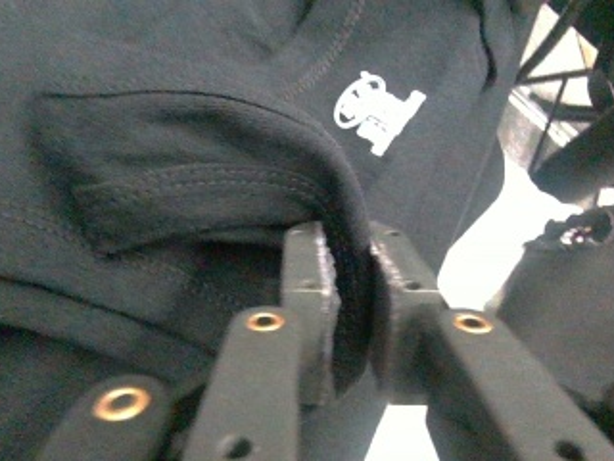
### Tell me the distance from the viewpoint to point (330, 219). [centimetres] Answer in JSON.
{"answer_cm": 9.5}

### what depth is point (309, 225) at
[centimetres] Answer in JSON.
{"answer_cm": 9.6}

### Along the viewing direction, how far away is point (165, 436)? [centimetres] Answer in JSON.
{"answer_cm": 5.3}

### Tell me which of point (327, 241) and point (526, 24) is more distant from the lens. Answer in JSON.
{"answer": "point (526, 24)"}

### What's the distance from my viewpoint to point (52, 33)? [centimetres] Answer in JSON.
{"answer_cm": 10.1}

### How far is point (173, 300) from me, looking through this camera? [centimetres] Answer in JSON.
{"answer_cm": 8.8}

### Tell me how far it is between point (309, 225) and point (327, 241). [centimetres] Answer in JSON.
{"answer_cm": 0.5}

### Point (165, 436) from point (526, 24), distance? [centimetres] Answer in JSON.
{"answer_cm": 20.4}

